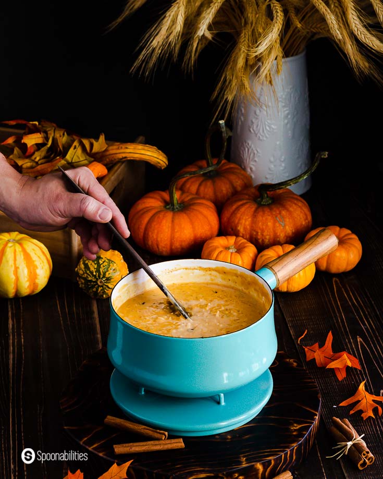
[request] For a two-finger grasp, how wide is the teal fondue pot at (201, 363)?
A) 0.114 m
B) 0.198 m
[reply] B
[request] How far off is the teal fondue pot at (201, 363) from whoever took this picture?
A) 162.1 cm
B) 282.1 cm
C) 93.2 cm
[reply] C
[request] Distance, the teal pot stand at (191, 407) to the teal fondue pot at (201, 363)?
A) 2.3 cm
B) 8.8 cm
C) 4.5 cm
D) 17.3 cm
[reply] B
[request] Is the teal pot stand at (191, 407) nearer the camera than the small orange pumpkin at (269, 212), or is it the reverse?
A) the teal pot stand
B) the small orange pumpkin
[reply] A
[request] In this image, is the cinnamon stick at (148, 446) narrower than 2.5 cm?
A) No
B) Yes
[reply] B
